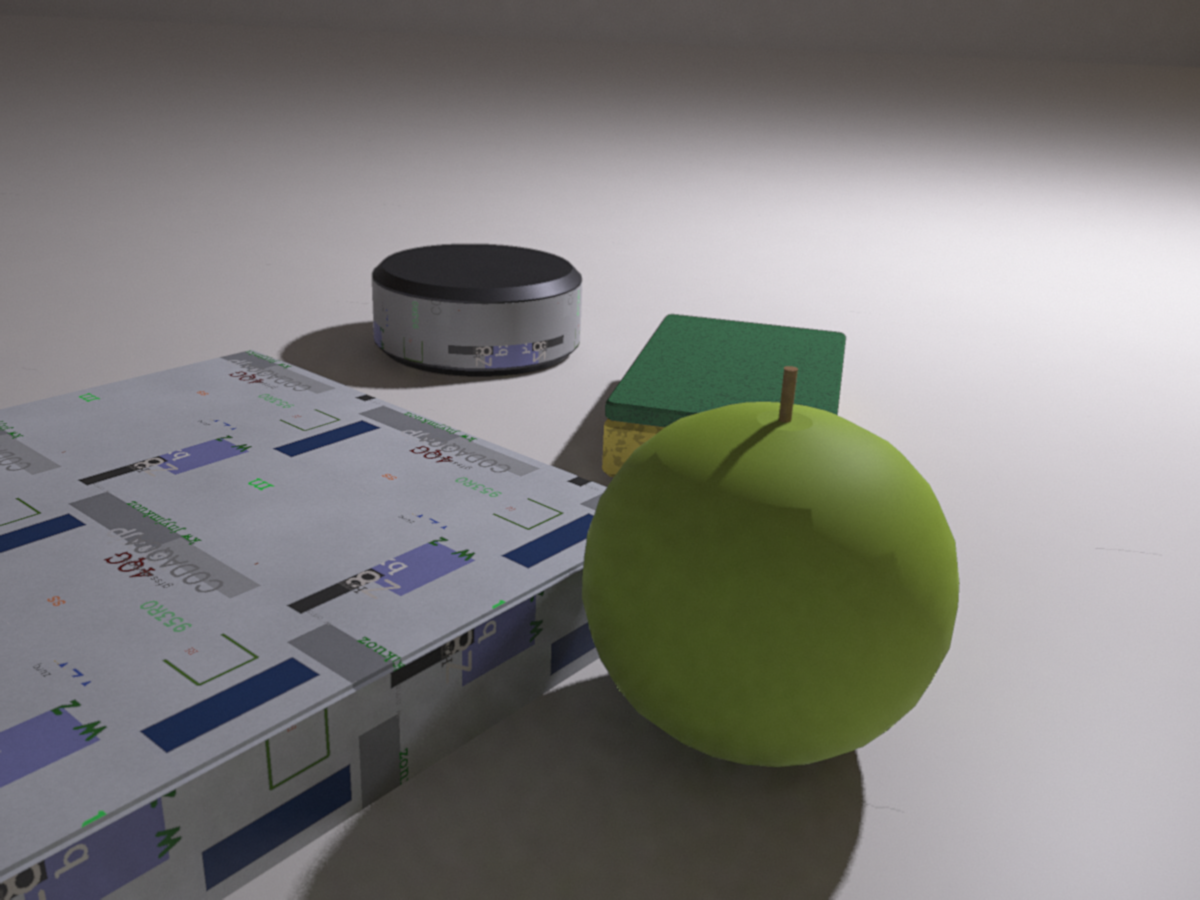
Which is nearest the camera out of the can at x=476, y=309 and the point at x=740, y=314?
the can at x=476, y=309
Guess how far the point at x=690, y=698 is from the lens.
roughly 190 millimeters
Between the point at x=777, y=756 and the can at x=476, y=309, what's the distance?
roughly 249 millimeters
